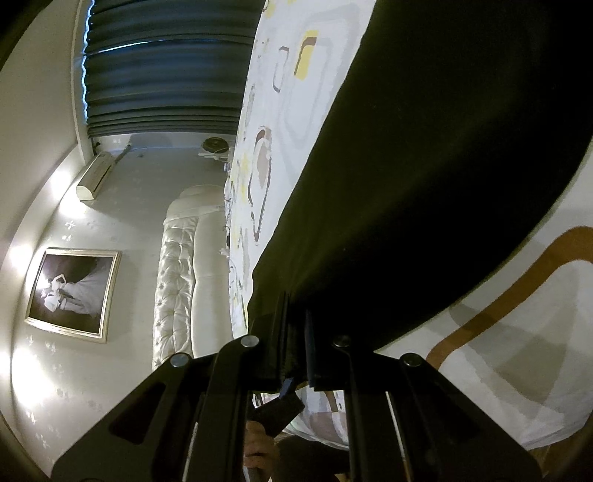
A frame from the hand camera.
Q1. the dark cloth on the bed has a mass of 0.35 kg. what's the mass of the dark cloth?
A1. 0.35 kg

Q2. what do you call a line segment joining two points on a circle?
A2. a chord

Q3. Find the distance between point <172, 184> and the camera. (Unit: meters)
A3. about 2.36 meters

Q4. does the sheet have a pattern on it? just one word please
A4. yes

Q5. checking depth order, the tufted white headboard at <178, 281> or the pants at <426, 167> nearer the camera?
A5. the pants

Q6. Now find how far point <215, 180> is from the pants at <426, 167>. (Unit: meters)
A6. about 2.69 meters

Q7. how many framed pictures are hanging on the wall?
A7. there is one framed picture on the wall.

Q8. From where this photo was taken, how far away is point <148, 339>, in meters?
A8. about 1.31 meters

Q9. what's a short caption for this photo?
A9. gripper handling dark fabric on a bed

